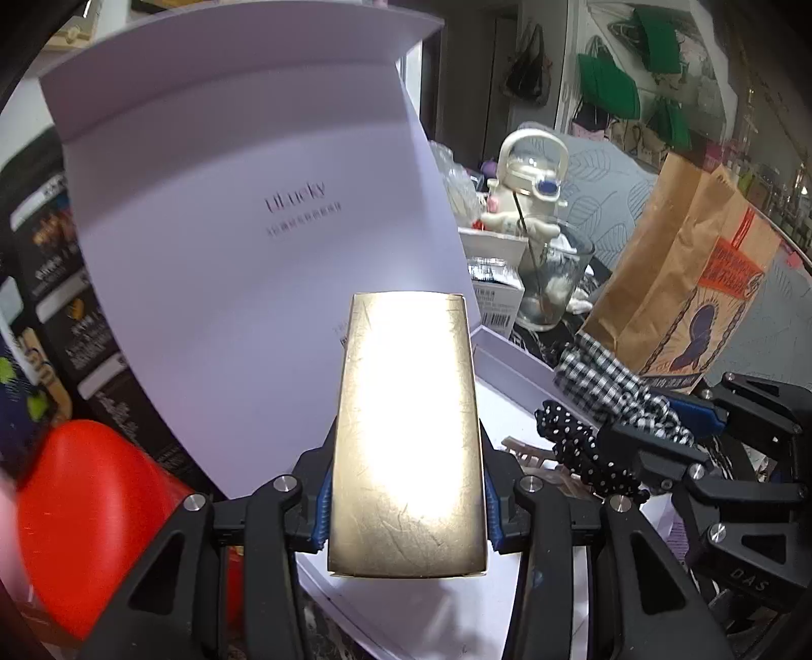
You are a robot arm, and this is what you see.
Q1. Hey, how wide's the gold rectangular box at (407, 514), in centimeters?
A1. Something like 4 centimeters.

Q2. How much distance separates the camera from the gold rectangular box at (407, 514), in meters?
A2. The gold rectangular box at (407, 514) sits about 0.08 meters away.

